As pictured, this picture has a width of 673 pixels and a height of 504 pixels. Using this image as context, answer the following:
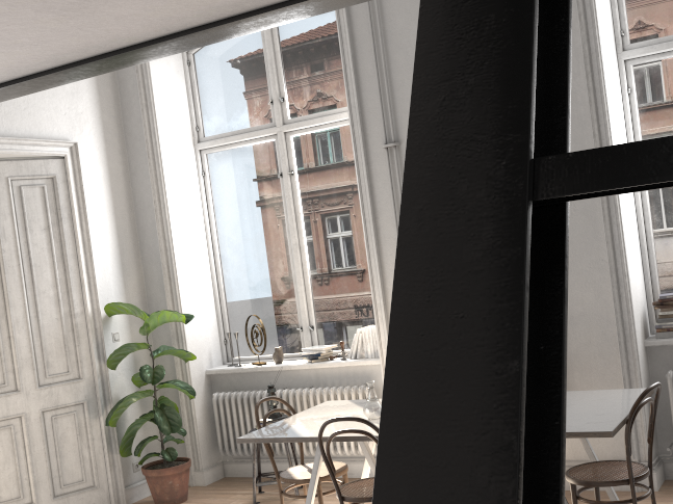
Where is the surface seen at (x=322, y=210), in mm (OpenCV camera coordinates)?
(-111, -340, 7578)

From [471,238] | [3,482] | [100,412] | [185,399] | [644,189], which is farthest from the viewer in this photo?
[185,399]

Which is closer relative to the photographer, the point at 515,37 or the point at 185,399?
the point at 515,37

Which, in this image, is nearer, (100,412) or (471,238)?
(471,238)

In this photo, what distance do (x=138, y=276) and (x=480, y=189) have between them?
7.51m

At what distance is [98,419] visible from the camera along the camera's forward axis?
725 centimetres

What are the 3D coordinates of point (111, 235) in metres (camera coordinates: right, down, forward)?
(-1.85, -0.14, 7.60)

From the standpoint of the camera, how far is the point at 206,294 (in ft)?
26.3

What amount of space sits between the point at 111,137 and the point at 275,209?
148 cm

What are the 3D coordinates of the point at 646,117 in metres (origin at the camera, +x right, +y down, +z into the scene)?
(2.12, -0.92, 6.31)

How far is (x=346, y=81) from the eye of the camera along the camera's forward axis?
682 cm

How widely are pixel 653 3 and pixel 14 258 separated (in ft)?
16.2

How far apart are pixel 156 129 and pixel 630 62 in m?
3.78

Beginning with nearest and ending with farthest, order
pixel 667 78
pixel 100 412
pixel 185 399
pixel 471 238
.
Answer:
pixel 471 238 < pixel 667 78 < pixel 100 412 < pixel 185 399

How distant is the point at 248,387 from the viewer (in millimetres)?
7760

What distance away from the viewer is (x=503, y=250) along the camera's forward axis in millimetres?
502

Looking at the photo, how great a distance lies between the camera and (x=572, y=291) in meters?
6.11

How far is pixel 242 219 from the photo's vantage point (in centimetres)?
796

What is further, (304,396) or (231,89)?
(231,89)

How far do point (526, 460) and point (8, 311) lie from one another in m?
6.88

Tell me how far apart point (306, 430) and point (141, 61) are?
307cm

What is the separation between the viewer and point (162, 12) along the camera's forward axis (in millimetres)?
2390

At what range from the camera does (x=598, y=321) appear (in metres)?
6.04
